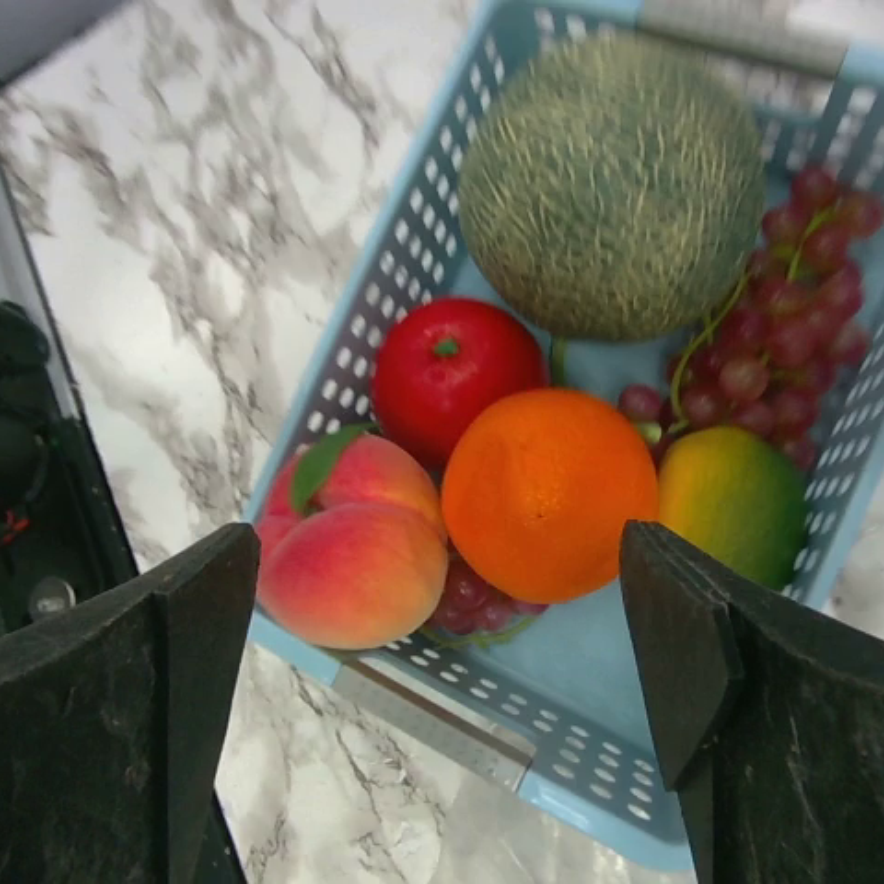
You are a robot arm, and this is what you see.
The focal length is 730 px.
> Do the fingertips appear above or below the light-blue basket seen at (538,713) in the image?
Above.
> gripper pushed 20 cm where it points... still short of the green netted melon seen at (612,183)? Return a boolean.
False
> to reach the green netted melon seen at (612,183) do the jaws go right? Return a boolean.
True
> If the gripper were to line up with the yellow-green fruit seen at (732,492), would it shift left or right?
Right.
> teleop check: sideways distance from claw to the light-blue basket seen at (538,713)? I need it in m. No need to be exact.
0.04 m to the right.
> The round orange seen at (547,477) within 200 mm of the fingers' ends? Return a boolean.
True
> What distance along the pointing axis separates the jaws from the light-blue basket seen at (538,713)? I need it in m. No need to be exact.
0.03 m.
